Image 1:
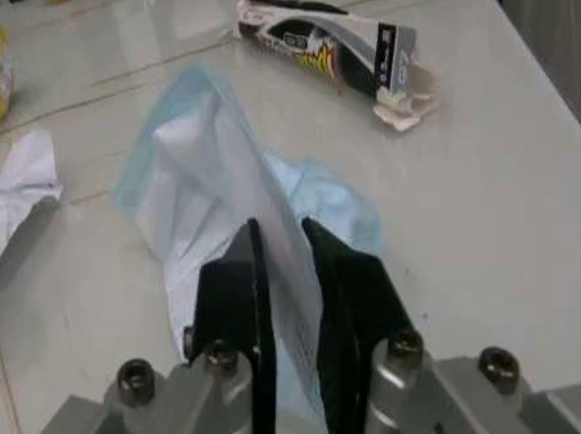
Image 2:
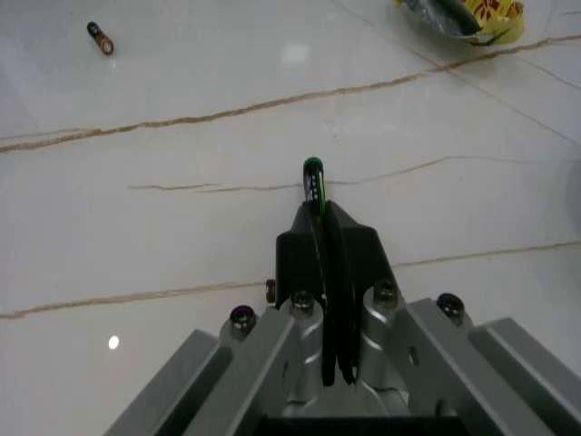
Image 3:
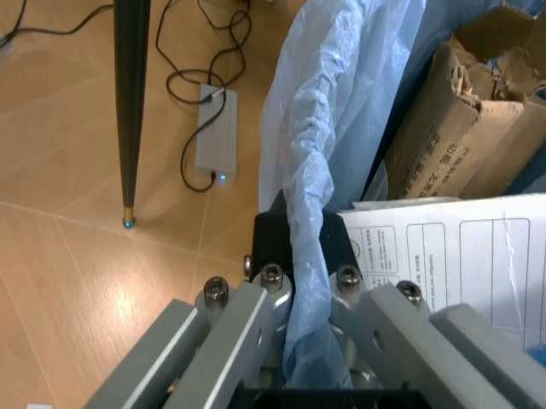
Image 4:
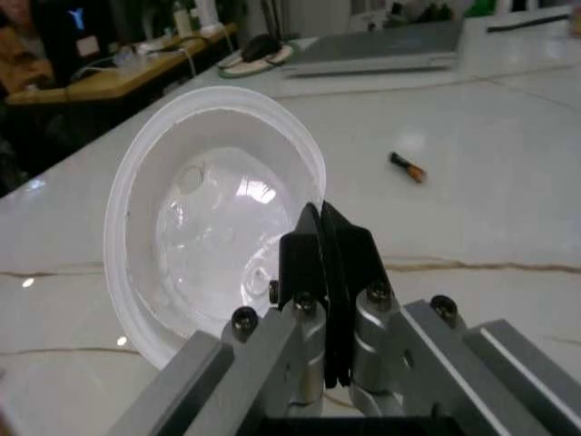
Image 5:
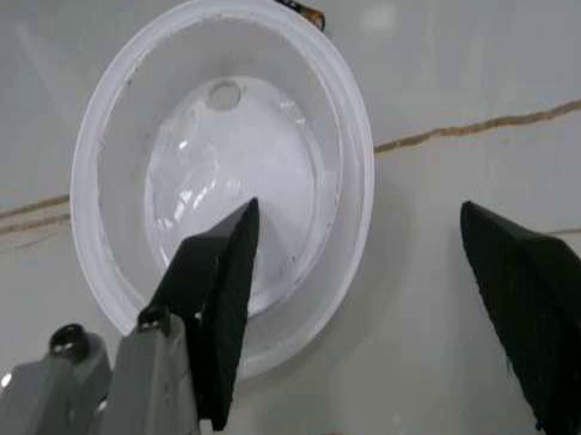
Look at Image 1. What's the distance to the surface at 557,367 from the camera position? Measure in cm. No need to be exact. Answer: 14
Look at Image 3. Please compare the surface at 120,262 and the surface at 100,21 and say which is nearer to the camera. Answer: surface at 120,262
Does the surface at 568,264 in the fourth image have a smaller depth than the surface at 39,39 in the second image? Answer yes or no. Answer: Yes.
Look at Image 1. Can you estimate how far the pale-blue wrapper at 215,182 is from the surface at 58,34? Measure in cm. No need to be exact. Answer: 43
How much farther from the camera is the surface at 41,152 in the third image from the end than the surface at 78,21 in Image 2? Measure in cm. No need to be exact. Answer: 52
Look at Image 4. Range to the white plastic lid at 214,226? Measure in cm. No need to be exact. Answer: 15
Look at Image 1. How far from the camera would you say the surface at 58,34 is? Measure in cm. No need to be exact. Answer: 48
